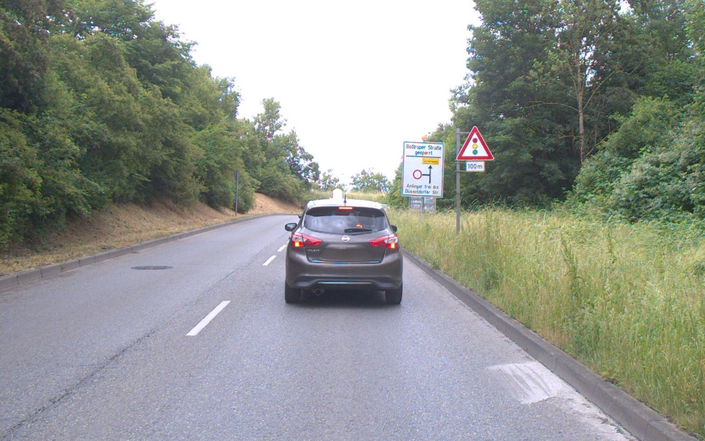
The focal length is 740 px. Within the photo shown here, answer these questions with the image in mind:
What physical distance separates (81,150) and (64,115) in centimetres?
95

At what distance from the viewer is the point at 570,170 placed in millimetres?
37838

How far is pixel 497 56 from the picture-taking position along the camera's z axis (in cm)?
3670

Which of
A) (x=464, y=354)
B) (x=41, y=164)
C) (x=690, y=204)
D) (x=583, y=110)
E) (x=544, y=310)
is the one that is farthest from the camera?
(x=583, y=110)

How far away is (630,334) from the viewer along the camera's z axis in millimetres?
6182

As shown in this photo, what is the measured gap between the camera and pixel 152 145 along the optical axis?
23101 mm

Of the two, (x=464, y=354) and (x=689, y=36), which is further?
(x=689, y=36)

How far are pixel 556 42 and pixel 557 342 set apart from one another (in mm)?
31678

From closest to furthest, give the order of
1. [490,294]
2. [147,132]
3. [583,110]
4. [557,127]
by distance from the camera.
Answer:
[490,294]
[147,132]
[583,110]
[557,127]

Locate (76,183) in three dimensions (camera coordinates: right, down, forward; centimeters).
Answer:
(-688, -89, 1895)

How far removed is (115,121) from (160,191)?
17265 millimetres

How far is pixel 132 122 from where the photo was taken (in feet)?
69.8

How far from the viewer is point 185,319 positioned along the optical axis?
31.5ft

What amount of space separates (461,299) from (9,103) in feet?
40.9

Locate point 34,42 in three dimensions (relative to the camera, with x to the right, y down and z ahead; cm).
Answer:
(-733, -391, 1751)

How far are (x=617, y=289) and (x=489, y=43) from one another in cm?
3055

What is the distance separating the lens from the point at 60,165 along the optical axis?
1749 centimetres

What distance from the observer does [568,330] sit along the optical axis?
24.2 feet

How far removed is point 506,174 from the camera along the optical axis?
35.1 meters

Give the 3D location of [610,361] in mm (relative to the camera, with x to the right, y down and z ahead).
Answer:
(2140, 1115, 6095)

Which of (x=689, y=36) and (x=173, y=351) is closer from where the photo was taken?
(x=173, y=351)

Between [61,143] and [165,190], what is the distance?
22.7m

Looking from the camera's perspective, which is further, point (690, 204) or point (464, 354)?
point (690, 204)
